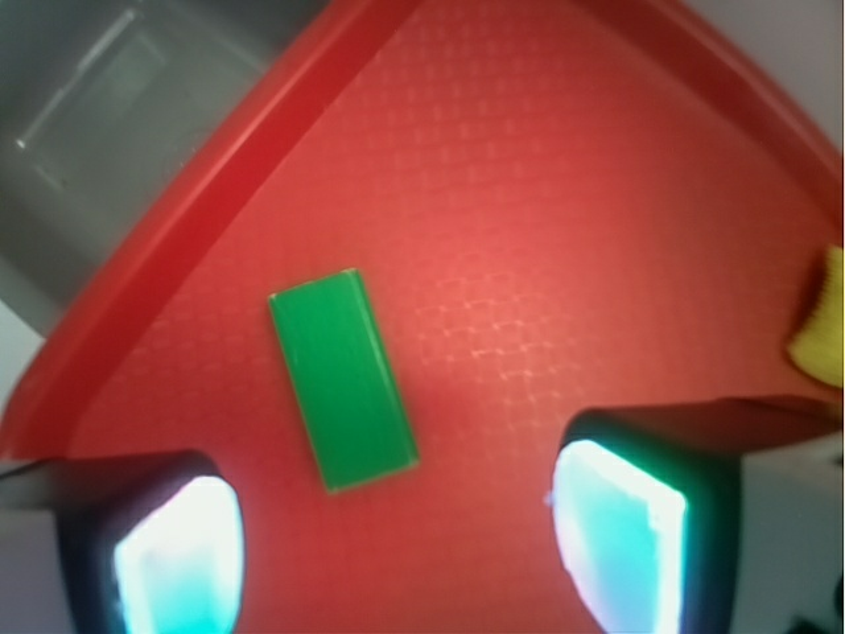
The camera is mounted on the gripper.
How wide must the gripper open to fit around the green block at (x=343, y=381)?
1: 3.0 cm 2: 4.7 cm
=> 1
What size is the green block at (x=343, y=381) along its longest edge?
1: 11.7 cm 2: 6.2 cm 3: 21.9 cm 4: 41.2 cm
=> 2
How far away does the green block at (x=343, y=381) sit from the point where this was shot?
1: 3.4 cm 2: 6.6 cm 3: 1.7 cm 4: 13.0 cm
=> 4
